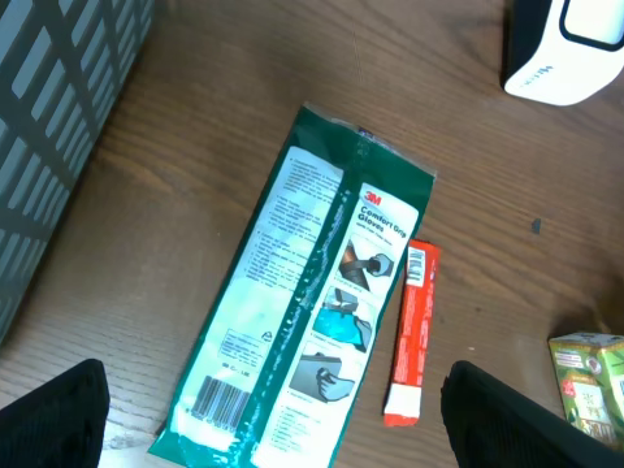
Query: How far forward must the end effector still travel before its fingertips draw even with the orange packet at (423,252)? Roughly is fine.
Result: Still 26 cm.
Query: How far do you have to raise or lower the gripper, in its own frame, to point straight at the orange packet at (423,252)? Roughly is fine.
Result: The gripper should go 11 cm down.
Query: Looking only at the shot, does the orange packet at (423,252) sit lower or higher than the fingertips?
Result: In the shot, the orange packet at (423,252) appears higher than the fingertips.
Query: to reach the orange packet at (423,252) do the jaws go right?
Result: yes
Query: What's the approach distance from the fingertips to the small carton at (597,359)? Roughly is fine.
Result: About 20 cm.
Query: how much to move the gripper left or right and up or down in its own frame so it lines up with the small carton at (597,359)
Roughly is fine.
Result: It's 27 cm to the right and 17 cm down.
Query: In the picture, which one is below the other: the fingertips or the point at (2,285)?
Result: In the picture, the fingertips are below the point at (2,285).
